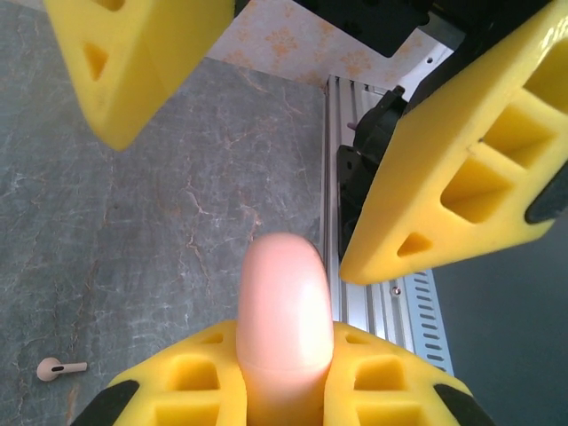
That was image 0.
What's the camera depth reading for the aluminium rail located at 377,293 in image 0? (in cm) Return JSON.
{"answer_cm": 38.2}
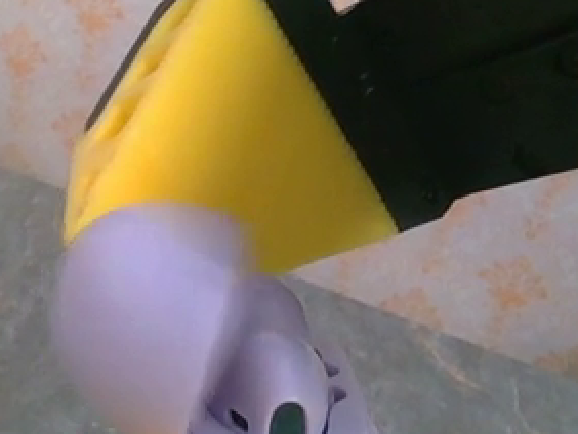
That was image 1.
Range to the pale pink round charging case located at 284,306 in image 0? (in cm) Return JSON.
{"answer_cm": 6.6}
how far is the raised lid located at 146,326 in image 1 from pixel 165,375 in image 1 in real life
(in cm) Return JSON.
{"answer_cm": 0.5}
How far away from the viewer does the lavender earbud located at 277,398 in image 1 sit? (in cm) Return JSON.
{"answer_cm": 7.4}
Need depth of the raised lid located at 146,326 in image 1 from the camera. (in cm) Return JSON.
{"answer_cm": 7.5}
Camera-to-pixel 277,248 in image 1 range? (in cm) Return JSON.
{"answer_cm": 12.9}
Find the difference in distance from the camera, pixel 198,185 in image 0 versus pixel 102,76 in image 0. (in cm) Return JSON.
{"answer_cm": 35.3}
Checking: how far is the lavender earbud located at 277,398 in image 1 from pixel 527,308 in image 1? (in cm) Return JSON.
{"answer_cm": 65.3}
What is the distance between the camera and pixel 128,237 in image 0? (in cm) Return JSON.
{"answer_cm": 35.2}
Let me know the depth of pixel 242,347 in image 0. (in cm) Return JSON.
{"answer_cm": 6.7}
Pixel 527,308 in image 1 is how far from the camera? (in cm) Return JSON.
{"answer_cm": 69.1}
